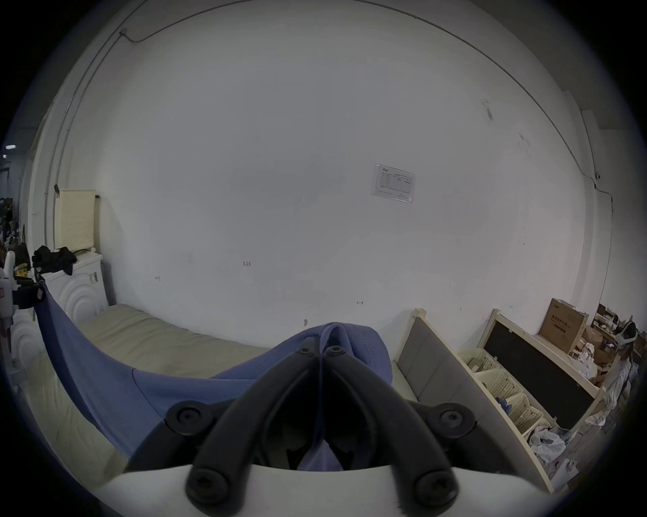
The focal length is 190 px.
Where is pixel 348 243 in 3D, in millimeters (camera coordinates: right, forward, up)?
(123, 927, 73)

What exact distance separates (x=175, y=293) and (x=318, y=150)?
115.2 cm

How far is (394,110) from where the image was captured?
0.77 metres

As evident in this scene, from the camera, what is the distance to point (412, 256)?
3.140 ft

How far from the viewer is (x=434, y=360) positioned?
0.67 meters

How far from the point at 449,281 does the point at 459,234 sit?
29.0 centimetres

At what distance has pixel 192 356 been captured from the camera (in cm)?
73.8

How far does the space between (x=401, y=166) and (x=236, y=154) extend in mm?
833

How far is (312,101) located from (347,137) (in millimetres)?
272

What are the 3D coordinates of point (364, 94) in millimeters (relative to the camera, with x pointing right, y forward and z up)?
(212, 746, 864)

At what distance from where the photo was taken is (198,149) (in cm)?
77.4

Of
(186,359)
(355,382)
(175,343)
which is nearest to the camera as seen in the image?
(355,382)

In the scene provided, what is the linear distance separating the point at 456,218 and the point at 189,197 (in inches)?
58.80

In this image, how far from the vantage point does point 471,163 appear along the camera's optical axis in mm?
844

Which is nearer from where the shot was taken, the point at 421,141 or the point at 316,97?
the point at 316,97

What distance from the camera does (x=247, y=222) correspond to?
87.9cm

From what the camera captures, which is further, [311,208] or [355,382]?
[311,208]

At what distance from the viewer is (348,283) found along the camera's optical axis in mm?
972

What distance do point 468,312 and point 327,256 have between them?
1093 millimetres

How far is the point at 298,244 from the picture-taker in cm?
91.6

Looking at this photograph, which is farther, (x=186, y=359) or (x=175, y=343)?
(x=175, y=343)

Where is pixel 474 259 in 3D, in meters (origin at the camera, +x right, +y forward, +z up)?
(0.974, 0.983, -0.004)

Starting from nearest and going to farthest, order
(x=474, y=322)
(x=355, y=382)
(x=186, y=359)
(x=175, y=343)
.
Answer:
(x=355, y=382) → (x=186, y=359) → (x=175, y=343) → (x=474, y=322)
